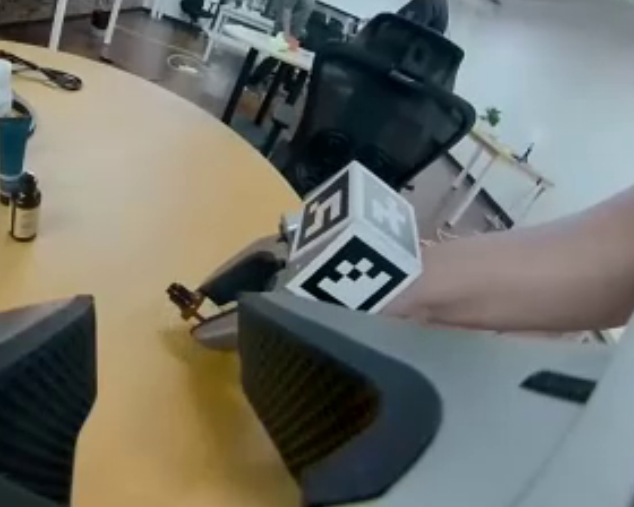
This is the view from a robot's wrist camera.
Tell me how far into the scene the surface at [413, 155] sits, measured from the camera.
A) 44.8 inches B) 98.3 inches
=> A
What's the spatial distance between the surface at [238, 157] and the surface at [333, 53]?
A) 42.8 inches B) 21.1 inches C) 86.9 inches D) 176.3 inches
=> B
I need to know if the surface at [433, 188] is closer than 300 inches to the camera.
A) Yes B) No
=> A
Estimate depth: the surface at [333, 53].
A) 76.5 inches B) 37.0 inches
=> B
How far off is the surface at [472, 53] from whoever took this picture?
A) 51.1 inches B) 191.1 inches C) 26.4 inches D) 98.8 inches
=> B
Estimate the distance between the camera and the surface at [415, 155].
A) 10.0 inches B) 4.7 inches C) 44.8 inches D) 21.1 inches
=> C
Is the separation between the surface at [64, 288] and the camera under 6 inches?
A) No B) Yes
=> A
